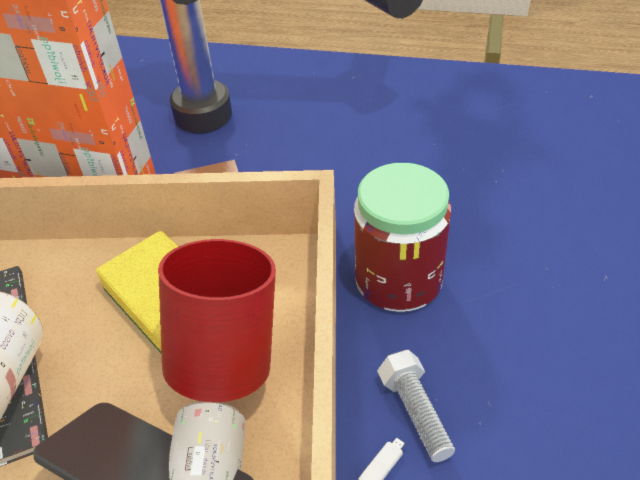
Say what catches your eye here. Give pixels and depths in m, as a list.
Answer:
- bolt [416, 402]: 0.544 m
- mug [214, 329]: 0.485 m

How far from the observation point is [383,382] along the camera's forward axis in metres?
0.566

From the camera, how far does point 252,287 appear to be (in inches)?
21.84

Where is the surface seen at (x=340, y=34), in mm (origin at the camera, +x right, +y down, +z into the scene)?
(75, -752, 2576)

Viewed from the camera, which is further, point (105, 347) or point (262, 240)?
point (262, 240)

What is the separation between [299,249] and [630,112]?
43.1cm

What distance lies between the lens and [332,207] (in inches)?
24.55

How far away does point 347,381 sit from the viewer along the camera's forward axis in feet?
1.926

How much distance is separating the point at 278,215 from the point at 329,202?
7.5 centimetres

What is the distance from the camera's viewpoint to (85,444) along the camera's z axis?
0.507 m

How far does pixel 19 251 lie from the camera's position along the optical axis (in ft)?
2.314

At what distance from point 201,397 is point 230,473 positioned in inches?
2.32

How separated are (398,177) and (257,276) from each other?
0.477 ft

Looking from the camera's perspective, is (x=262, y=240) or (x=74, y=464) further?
(x=262, y=240)

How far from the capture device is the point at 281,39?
2572 mm

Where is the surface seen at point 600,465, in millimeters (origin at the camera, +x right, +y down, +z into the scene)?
(210, 169, 527)

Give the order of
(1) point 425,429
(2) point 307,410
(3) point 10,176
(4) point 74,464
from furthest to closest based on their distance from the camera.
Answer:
1. (3) point 10,176
2. (2) point 307,410
3. (1) point 425,429
4. (4) point 74,464

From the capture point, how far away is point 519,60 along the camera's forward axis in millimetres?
2405
